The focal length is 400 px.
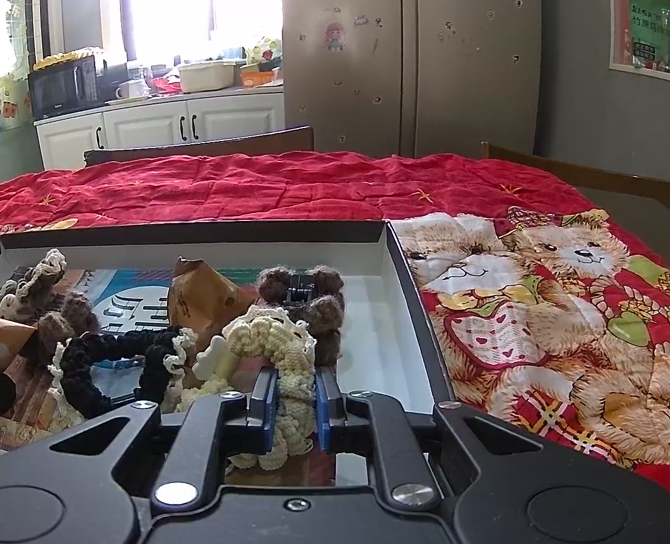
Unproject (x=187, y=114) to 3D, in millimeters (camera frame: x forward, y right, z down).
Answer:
(1617, -645, -711)

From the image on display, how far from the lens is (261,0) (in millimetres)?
1755

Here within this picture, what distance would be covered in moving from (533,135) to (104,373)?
60.11 inches

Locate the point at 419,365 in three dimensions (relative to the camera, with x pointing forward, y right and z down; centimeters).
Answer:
(17.0, 3.7, 4.1)

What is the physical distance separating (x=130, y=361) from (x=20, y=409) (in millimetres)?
69

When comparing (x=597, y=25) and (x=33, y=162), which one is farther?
(x=33, y=162)

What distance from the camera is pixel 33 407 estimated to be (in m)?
0.153

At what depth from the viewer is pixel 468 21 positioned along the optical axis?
1123 millimetres

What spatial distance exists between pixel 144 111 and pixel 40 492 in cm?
192.2

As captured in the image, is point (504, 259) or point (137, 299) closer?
point (137, 299)

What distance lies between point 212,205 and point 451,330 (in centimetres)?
27.6

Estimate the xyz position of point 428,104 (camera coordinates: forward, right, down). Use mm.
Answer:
(1271, 326, -569)

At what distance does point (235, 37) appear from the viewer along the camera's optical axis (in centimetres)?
184.2

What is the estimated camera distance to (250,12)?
1.787 metres

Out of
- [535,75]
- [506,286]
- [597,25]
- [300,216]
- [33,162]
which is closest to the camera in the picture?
[506,286]

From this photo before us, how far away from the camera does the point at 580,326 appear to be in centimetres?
22.9

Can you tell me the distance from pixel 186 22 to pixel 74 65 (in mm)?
675

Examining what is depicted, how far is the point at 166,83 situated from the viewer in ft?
5.610

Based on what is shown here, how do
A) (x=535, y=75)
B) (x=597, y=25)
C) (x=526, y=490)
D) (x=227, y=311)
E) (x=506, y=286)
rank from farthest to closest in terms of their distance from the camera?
(x=535, y=75)
(x=597, y=25)
(x=506, y=286)
(x=227, y=311)
(x=526, y=490)

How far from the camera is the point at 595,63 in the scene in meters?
0.953

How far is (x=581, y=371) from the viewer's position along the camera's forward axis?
192 millimetres

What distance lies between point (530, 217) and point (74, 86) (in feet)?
6.705

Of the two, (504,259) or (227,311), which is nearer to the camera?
(227,311)
